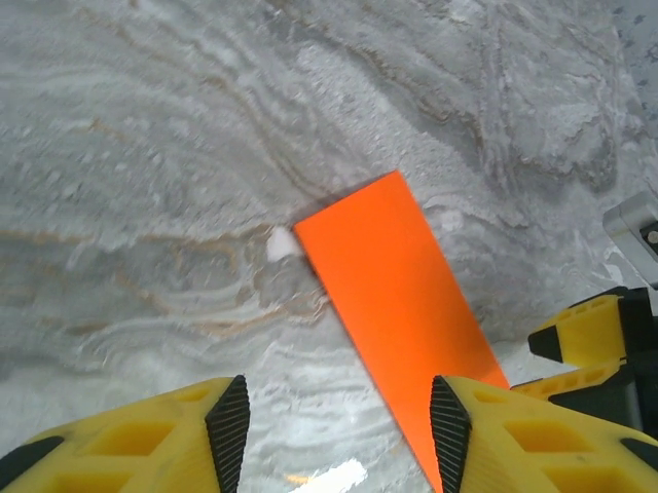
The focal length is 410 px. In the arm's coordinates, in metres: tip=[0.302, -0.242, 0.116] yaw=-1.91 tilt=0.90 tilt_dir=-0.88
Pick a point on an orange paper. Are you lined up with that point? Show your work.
Orange paper: pixel (373, 251)
Spot straight below the gripper: (213, 383)
Error right in the picture ≈ 0.087 m
Error up in the picture ≈ 0.073 m
Picture right, in the arm's axes = (cos(yaw), sin(yaw)) = (cos(-1.91), sin(-1.91)) = (-0.333, -0.943)
Picture up, in the arm's axes = (-sin(yaw), cos(yaw)) = (0.943, -0.333)
Move = error right × picture right + error up × picture up = 0.087 × (-0.333, -0.943) + 0.073 × (0.943, -0.333) = (0.040, -0.106) m
Goal = tip + move = (0.302, -0.242) + (0.040, -0.106) = (0.342, -0.348) m
Distance to move = √(0.040² + (-0.106)²) = 0.113 m
Lined up (within 0.02 m)? 0.113 ≥ 0.02, so no
